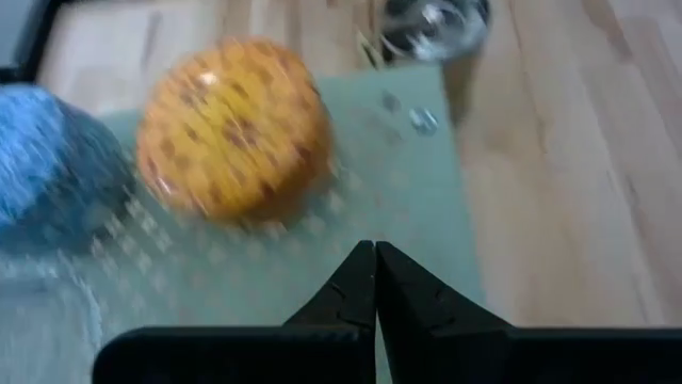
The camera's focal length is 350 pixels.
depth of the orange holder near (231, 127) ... 102 millimetres.
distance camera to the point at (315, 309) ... 64 millimetres.
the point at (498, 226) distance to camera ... 268 millimetres.
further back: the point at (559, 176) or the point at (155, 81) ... The point at (155, 81).
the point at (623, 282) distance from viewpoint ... 240 millimetres.
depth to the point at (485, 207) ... 275 millimetres.
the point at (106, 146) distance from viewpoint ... 135 millimetres.
